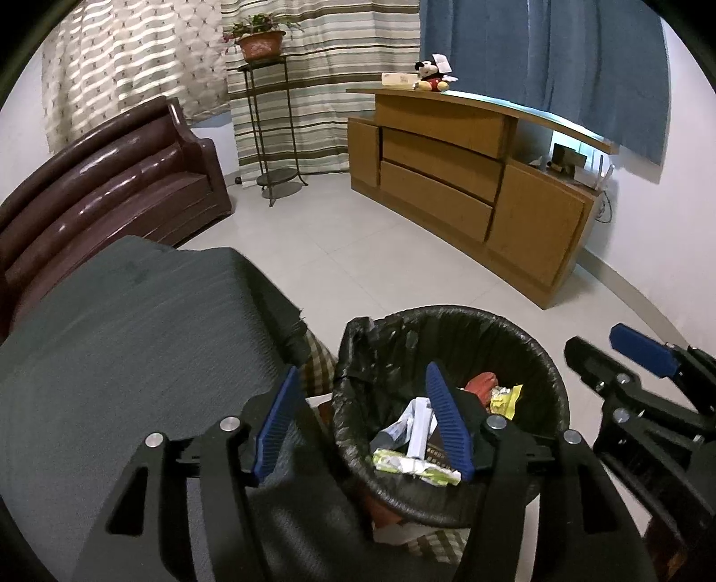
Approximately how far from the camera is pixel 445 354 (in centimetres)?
33.3

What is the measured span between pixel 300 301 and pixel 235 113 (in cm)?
158.2

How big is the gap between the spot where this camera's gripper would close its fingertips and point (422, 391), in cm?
22.2

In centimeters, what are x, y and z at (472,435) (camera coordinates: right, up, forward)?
(3.3, -4.0, 7.0)

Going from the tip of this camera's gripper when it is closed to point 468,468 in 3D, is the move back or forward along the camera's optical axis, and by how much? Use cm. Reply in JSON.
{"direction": "back", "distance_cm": 7.2}

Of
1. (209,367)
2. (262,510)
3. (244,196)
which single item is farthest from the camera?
(244,196)

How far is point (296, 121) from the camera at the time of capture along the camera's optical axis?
151.6 centimetres

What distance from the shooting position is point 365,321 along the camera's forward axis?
27.4 cm

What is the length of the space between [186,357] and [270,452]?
0.411ft

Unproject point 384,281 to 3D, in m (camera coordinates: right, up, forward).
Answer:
(0.084, 0.078, 1.058)

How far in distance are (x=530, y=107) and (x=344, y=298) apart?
4.095 ft

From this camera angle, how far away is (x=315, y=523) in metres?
0.092

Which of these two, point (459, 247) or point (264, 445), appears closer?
point (264, 445)

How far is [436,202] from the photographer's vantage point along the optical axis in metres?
1.128

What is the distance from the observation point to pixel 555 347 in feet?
2.566

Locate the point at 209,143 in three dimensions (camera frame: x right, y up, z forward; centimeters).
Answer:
(-85.4, 87.8, 116.5)

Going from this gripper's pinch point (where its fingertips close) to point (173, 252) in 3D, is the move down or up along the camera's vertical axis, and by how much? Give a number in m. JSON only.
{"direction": "up", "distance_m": 0.102}

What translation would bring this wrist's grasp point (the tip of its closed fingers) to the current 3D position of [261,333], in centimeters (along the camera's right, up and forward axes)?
(-6.7, 1.4, 4.4)

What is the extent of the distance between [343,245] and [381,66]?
1237mm

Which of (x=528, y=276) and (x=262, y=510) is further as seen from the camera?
(x=528, y=276)

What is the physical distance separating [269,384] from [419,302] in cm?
86.5

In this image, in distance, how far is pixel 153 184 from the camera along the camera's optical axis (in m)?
1.270

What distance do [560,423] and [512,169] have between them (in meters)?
0.834

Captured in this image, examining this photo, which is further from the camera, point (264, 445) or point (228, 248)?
point (228, 248)

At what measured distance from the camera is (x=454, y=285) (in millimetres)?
1023

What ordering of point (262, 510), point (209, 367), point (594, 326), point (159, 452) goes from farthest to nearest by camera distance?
1. point (594, 326)
2. point (209, 367)
3. point (262, 510)
4. point (159, 452)

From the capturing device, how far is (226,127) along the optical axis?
1.555 metres
